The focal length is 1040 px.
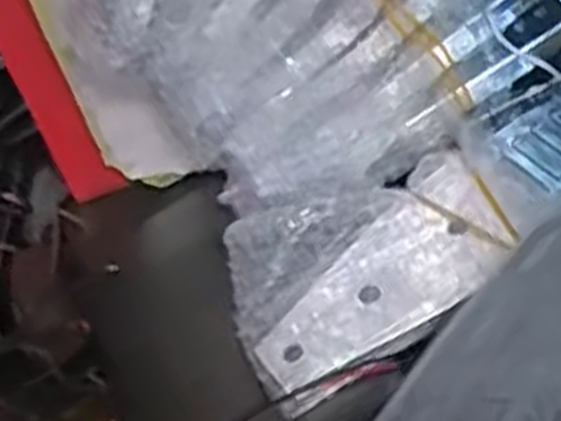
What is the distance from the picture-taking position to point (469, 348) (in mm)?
348

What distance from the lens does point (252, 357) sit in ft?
1.363

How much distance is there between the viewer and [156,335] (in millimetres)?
522

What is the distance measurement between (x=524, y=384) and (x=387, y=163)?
166mm

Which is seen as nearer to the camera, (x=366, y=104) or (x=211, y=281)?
(x=366, y=104)

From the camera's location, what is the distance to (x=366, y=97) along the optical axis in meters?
0.441

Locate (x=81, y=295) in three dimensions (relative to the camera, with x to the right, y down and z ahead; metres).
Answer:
(-0.092, 0.041, 0.516)

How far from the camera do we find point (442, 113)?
0.452 m

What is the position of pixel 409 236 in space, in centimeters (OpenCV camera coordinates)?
(5.4, 1.1, 42.8)

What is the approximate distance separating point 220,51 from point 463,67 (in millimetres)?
108

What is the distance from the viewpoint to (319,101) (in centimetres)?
43.8

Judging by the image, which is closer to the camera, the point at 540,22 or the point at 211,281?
the point at 540,22

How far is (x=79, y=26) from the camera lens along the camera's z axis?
0.404 metres

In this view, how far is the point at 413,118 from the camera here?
1.471 feet

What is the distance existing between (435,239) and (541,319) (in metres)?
0.104

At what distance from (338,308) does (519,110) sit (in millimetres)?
135

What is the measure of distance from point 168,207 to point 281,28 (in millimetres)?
143

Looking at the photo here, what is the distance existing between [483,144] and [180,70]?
5.24 inches

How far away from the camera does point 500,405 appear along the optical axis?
30.8cm

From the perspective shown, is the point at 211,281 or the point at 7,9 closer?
the point at 7,9

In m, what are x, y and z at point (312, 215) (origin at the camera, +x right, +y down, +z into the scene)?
(0.014, 0.002, 0.446)
